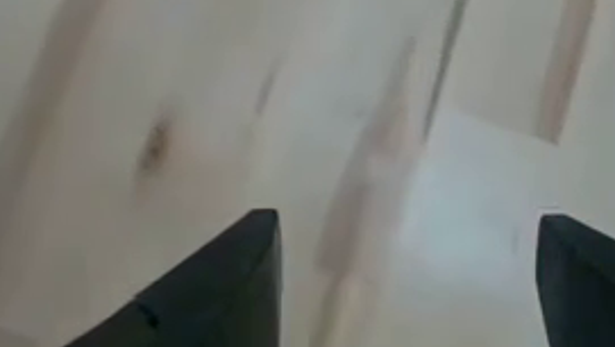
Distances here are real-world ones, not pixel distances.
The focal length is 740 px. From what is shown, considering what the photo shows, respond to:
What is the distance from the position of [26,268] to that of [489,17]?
173mm

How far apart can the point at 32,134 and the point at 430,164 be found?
13.0 cm

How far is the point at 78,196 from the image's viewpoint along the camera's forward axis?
0.242 m

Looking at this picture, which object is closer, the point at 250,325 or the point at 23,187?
the point at 250,325

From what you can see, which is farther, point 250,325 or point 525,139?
point 525,139

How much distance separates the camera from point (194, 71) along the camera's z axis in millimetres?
247

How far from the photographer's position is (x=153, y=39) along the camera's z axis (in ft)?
0.815

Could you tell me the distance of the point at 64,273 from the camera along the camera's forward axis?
0.785 feet

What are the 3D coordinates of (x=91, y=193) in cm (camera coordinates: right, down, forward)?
(-6.9, 0.6, 24.2)

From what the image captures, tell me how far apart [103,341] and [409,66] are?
0.191m

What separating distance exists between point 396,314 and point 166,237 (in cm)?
7.7

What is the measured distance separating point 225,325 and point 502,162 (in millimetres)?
185

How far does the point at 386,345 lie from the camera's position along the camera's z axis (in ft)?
0.774

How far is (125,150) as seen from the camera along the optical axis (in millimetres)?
244

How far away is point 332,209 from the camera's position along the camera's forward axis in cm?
24.1

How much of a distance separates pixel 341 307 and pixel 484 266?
0.048m

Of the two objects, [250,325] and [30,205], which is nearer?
[250,325]

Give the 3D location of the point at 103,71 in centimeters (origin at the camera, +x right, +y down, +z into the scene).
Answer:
(-6.8, -3.4, 24.7)

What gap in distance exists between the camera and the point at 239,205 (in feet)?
0.792

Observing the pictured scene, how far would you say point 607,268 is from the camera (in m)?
0.085

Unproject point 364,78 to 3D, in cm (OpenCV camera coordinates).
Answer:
(1.9, -3.2, 24.6)
